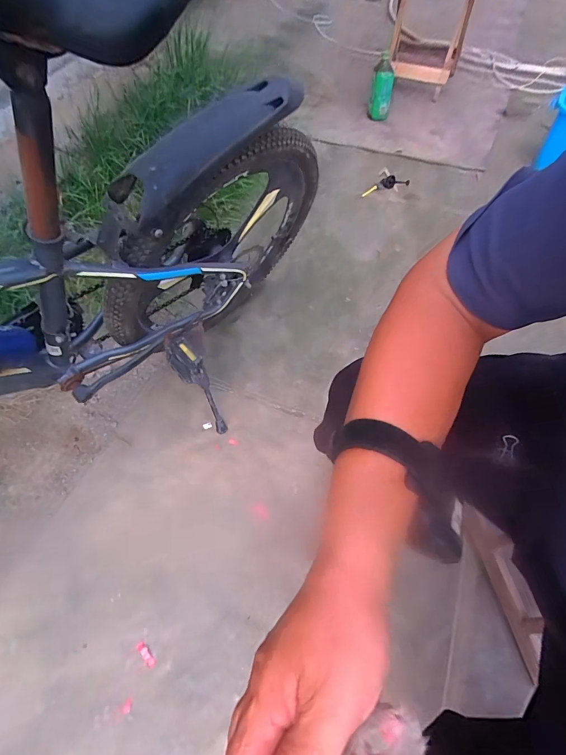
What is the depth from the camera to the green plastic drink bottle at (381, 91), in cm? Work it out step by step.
Edges: (388, 52), (376, 121)
True size parallel to the image plane ≈ 26.9 cm
Apparent size = √((388 − 376)² + (121 − 52)²) = 70 px
Focal length ≈ 370 px
Distance = focal length × true size ÷ apparent size = 370 × 26.9 ÷ 70 = 142.2 cm
